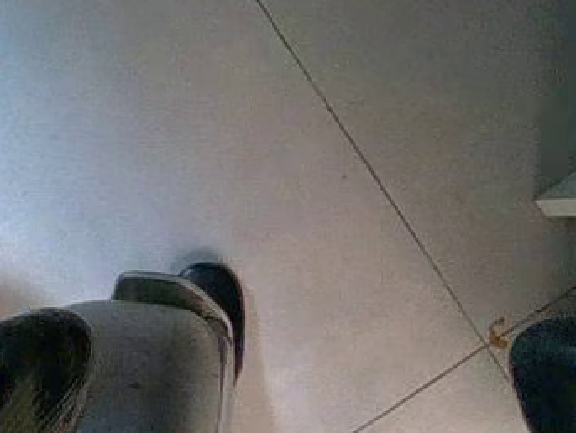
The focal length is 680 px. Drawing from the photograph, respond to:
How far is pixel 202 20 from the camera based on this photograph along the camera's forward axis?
563mm

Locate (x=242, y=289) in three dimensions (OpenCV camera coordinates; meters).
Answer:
(-0.039, 0.063, 0.576)

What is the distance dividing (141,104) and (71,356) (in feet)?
1.626

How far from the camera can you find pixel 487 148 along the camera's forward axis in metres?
0.585

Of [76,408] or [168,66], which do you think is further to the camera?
[168,66]

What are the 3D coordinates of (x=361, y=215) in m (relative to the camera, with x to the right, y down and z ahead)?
(0.061, 0.000, 0.580)

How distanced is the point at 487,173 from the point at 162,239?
27.9 centimetres

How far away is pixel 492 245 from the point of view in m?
0.591

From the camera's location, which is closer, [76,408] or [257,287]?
[76,408]

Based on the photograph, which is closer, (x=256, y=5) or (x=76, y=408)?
(x=76, y=408)

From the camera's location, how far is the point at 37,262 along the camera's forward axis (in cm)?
56.9

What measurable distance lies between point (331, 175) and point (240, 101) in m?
0.096

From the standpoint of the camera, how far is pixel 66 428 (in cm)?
9.0

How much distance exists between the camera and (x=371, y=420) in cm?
59.2

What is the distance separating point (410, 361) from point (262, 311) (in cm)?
13.6

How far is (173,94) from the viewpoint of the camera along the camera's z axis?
56.5 centimetres

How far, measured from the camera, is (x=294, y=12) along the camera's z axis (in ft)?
1.858

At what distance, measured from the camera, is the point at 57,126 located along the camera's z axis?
56.3 cm

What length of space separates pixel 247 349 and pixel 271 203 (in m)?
0.127

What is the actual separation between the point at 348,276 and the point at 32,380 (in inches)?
20.21

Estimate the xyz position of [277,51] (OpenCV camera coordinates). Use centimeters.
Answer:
(-0.9, -13.3, 56.7)
